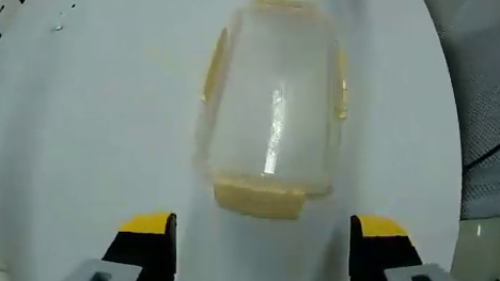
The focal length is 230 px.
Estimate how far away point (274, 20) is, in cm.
21.9
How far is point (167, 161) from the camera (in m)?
0.168
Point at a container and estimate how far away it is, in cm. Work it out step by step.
Position in the image: (275, 92)
Opposite edges: (203, 98), (344, 118)
Apparent size = sqrt((344 - 203)^2 + (118 - 98)^2) = 142 px
Physical size ≈ 11.9 cm
Depth = focal length * physical size / apparent size = 230 * 11.9 / 142 = 19.3 cm
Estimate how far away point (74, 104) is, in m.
0.195
